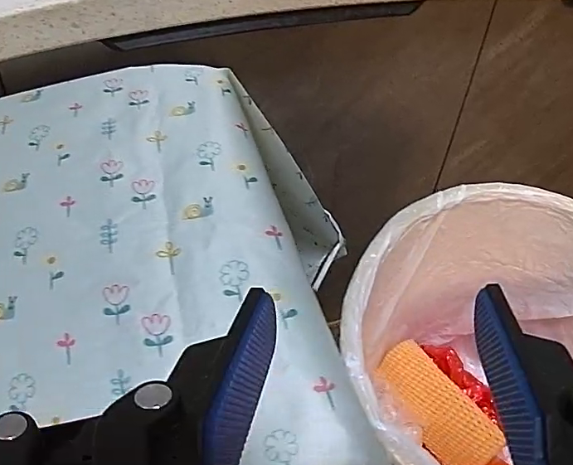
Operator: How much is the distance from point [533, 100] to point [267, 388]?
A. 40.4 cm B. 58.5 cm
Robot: B
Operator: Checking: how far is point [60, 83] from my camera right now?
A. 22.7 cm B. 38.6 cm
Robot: B
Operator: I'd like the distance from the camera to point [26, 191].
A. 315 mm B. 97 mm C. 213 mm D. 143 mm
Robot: A
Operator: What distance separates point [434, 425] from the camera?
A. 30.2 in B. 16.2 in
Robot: B
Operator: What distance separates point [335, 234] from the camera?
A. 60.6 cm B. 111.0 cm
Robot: A
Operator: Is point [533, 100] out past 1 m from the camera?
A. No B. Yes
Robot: A
